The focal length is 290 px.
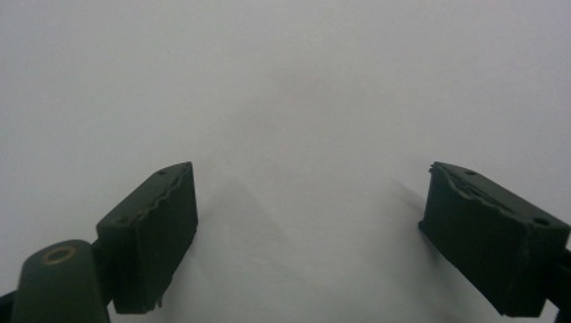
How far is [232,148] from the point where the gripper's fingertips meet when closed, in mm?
32

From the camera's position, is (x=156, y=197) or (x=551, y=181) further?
(x=551, y=181)

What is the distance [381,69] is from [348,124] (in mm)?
36

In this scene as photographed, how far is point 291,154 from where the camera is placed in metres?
0.115

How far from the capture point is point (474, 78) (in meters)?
0.133

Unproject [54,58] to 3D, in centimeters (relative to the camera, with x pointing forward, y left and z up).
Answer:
(14.1, 11.2, 5.0)

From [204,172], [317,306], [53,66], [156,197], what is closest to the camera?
[156,197]

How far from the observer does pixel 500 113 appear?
0.124 metres

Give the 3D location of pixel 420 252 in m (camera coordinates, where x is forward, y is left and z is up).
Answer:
(0.099, -0.046, -0.031)

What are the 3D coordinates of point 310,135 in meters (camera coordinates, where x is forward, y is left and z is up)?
(0.119, -0.010, 0.011)

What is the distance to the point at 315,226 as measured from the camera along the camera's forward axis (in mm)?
102

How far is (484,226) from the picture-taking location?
6.5 cm

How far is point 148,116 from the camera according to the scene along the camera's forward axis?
4.89 inches

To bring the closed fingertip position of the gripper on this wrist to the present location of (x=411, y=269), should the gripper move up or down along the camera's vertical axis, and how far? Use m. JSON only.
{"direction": "down", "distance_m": 0.029}

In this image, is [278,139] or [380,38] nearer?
[278,139]

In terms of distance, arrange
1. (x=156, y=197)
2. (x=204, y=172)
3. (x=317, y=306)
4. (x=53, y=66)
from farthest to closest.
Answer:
(x=53, y=66)
(x=204, y=172)
(x=317, y=306)
(x=156, y=197)

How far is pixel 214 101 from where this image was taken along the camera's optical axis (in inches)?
5.03

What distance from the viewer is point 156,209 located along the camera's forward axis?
0.069m

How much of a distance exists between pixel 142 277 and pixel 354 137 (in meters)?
0.088

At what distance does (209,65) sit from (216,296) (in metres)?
0.100

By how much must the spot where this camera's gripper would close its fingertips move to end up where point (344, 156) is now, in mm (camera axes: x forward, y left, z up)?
(2, -14, 8)

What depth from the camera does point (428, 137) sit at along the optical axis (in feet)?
0.389

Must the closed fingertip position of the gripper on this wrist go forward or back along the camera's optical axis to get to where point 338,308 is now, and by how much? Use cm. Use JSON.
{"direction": "back", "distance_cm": 2.1}

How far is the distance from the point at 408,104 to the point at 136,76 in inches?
4.86

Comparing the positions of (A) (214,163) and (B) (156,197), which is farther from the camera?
(A) (214,163)
